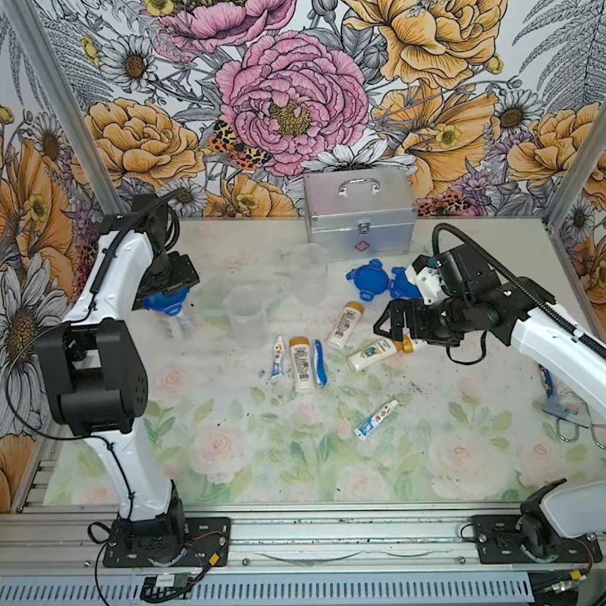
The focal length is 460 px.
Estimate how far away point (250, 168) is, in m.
1.149
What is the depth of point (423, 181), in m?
1.182
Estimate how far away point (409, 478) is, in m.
0.820
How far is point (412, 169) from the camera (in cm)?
115.0
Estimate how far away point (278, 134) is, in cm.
107.4
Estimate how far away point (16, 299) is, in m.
0.847
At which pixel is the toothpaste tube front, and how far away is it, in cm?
(366, 426), 87.1 cm
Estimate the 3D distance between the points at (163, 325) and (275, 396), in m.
0.269
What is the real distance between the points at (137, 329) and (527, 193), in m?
1.042
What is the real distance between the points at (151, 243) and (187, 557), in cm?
51.0
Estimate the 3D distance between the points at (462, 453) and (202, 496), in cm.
48.0
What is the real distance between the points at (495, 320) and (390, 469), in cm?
41.0
